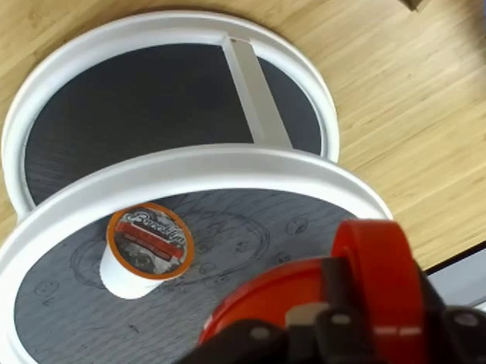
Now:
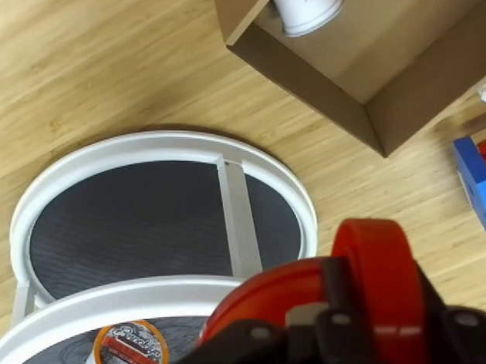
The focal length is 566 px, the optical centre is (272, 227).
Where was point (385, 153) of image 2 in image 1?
[411, 3]
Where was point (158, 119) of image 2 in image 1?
[150, 0]
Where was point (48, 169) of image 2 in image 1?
[34, 72]
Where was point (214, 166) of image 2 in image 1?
[219, 48]
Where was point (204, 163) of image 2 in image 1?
[208, 45]
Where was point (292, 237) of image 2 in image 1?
[313, 131]
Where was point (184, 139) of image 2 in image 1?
[183, 19]
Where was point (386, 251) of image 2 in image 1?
on the gripper
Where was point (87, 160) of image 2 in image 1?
[77, 52]
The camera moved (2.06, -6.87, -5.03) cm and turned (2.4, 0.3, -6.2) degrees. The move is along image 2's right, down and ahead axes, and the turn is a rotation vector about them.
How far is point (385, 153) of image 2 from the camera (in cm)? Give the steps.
Same point in image 1: (411, 3)
Lens distortion: small
Without the rotation = (411, 3) rotated by (-2.4, -0.3, 6.2) degrees = (428, 46)
Disparity in y = 46 - 153 = -107 px
Pixels from centre = 46 - 227 = -181 px
Depth = (focal length * move down - pixels from centre * move ahead) / disparity = (566 * (-6.87) - (-181) * (-5.03)) / (-107) = (-3888.42 - 910.43) / (-107) = -4798.85 / (-107) = 44.8 cm
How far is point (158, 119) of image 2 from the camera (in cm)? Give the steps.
Same point in image 1: (150, 0)
Lens distortion: small
Without the rotation = (150, 0) rotated by (-2.4, -0.3, 6.2) degrees = (172, 15)
Disparity in y = 15 - 119 = -104 px
Pixels from centre = 15 - 227 = -212 px
Depth = (focal length * move down - pixels from centre * move ahead) / disparity = (566 * (-6.87) - (-212) * (-5.03)) / (-104) = (-3888.42 - 1066.36) / (-104) = -4954.78 / (-104) = 47.6 cm
